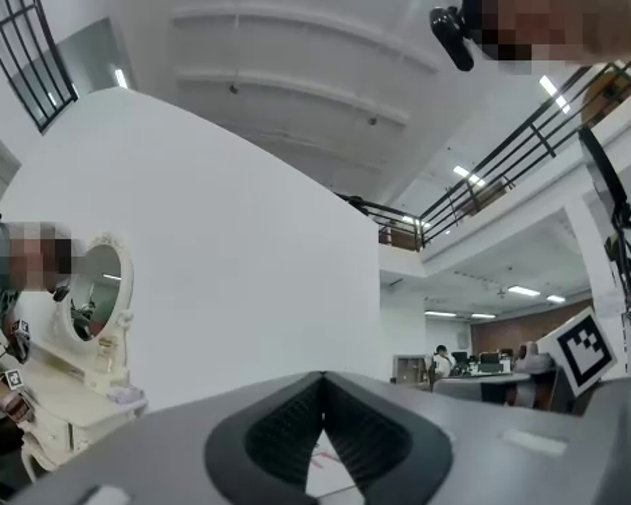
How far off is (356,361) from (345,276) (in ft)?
1.606

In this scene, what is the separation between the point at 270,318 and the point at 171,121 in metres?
1.853

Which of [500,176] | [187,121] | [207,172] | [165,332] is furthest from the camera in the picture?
[500,176]

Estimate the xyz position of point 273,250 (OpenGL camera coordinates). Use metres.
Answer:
(-0.239, 0.013, -1.138)

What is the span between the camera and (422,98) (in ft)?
11.727

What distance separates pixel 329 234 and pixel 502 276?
4001mm

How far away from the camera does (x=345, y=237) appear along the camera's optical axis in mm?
1283

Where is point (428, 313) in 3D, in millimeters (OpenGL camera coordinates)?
(3006, -1569, -4753)

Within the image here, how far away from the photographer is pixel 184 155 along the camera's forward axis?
50.85 inches

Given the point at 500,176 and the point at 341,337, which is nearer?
the point at 341,337

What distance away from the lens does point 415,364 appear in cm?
359.0

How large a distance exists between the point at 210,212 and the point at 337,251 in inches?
31.65

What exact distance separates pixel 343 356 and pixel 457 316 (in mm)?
5748

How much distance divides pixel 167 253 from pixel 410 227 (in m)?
3.937

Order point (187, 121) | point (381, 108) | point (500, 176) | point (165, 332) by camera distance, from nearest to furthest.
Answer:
point (165, 332) < point (187, 121) < point (500, 176) < point (381, 108)

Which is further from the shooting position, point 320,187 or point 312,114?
point 312,114

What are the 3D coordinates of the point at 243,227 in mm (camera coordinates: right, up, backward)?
(-418, 149, -1158)

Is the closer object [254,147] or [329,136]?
[254,147]

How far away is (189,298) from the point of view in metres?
0.928

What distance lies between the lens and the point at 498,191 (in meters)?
2.125

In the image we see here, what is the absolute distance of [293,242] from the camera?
3.889 feet

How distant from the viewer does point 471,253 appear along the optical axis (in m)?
2.240

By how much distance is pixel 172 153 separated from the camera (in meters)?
1.276
